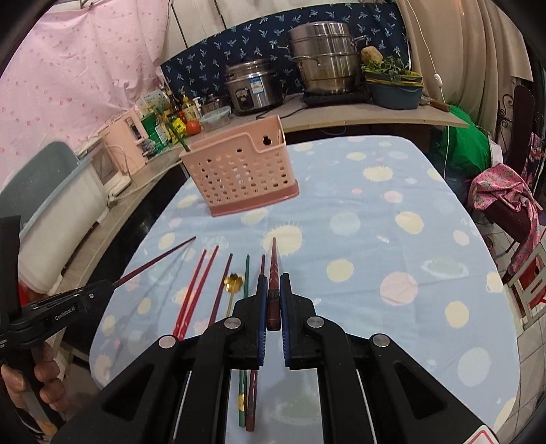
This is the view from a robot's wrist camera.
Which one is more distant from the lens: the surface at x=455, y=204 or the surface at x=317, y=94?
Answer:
the surface at x=317, y=94
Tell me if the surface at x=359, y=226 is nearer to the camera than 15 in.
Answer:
yes
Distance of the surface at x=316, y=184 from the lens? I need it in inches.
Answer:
15.8 in
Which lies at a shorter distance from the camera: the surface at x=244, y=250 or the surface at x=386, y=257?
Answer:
the surface at x=386, y=257
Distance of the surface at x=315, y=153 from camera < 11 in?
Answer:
no
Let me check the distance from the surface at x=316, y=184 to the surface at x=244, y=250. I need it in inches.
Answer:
7.5 in
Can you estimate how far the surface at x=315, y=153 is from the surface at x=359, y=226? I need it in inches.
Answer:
11.0 in
